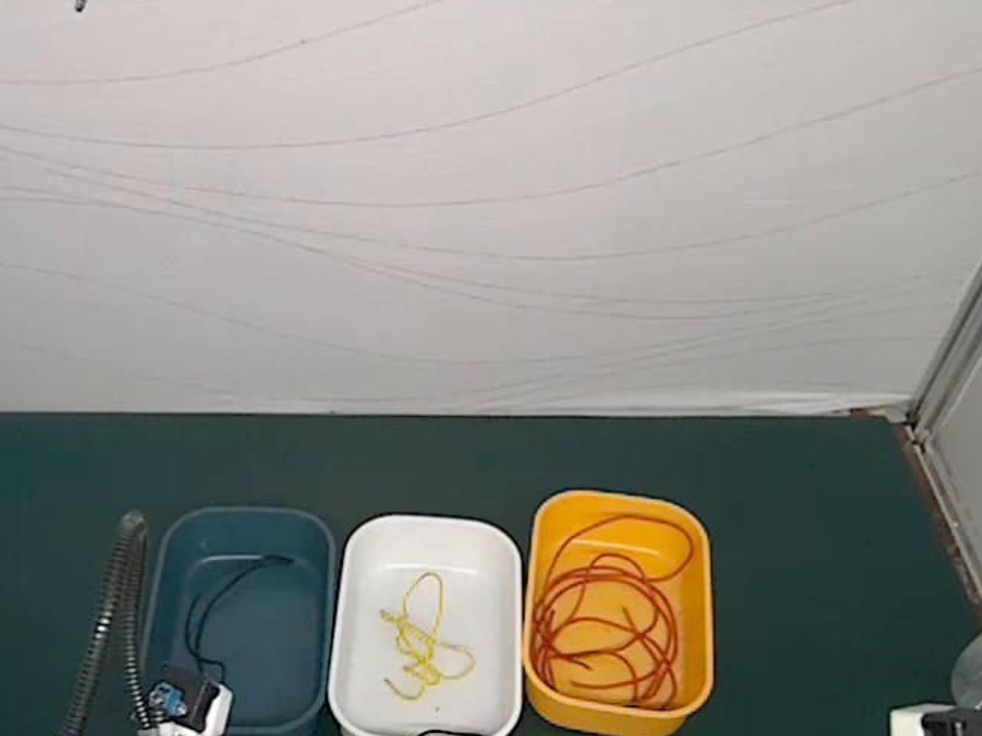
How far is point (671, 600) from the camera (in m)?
1.078
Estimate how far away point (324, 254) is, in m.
1.111
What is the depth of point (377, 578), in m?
1.064
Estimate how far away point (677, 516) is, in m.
1.072
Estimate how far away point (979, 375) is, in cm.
120.2
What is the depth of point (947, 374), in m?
1.205
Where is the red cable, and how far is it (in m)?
(604, 616), 1.068 m
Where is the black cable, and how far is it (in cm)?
(270, 556), 110.0 cm
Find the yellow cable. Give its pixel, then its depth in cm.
(418, 625), 101.9 cm
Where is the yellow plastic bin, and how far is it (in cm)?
(620, 585), 109.8 cm
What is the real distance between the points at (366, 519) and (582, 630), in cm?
22.8
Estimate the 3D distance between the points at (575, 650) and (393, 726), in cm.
18.6
